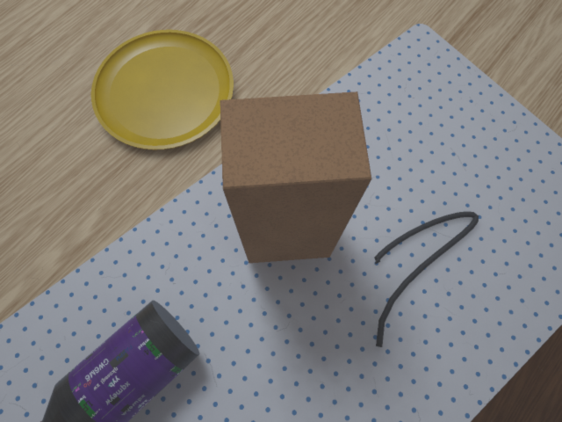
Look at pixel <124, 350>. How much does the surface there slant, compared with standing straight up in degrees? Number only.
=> 76
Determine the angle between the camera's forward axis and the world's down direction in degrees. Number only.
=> 19
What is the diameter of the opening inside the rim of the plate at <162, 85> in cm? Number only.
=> 13.8
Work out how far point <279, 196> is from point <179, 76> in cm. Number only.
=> 27.6
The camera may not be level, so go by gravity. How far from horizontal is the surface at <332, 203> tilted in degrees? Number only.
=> 90
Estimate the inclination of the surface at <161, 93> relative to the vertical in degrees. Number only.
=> 90
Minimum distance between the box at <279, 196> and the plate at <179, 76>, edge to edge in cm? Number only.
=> 8.7
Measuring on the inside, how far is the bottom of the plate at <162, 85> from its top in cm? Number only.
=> 0.8
